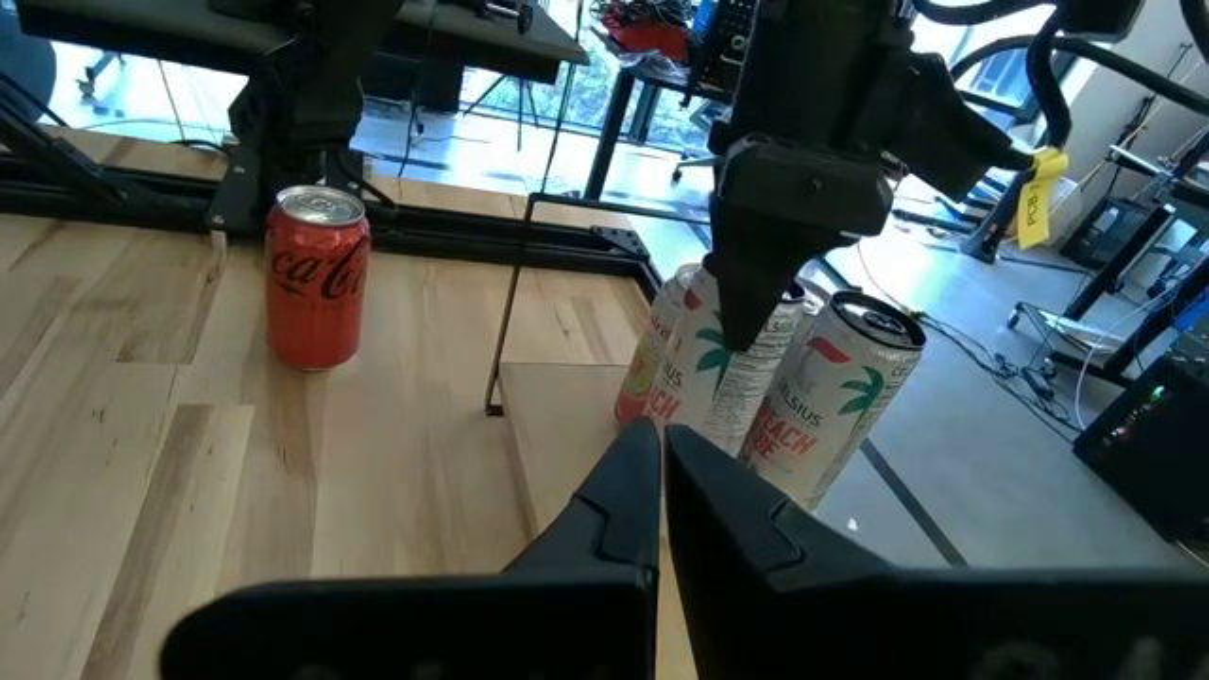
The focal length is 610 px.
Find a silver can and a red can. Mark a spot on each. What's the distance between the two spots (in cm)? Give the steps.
Silver can: at (837, 386), depth ~ 32.1 cm
Red can: at (316, 233), depth ~ 39.0 cm
Gap in the image plane ~ 32.2 cm
Depth gap = 39.0 - 32.1 = 6.9 cm
Total distance = sqrt(gap in the image plane**2 + depth gap**2) = sqrt(32.2**2 + 6.9**2) = 32.9 cm
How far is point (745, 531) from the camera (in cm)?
6.6
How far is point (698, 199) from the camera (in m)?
3.46
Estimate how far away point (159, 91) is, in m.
2.49
